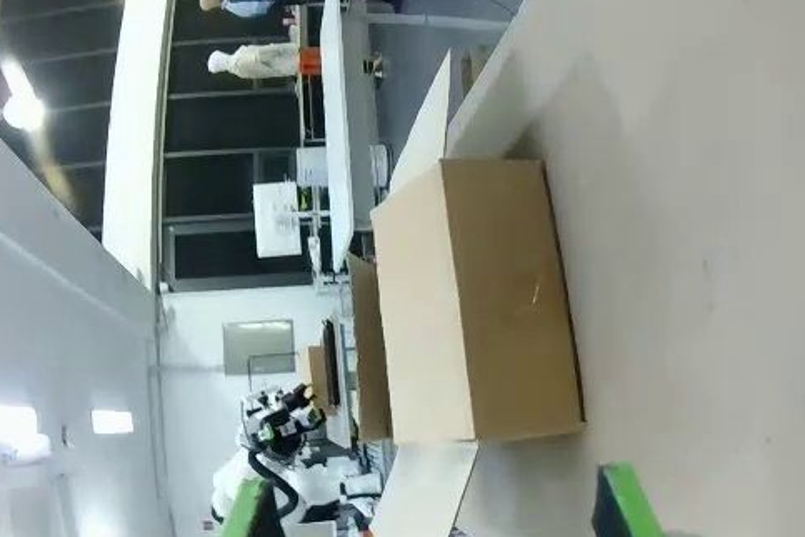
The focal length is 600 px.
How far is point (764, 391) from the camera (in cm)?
29.3
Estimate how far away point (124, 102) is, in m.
4.851
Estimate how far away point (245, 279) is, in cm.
551.7
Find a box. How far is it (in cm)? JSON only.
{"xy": [472, 299], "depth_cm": 49.2}
